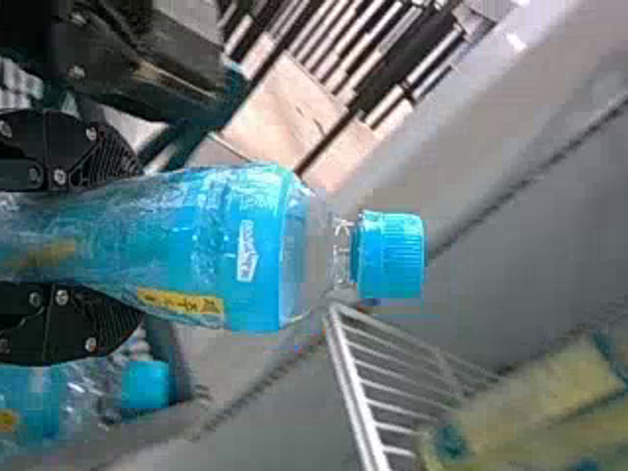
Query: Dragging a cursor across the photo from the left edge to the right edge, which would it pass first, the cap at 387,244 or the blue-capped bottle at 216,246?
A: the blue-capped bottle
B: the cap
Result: A
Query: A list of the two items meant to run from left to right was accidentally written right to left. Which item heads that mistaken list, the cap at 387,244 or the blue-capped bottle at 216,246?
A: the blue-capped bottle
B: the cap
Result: B
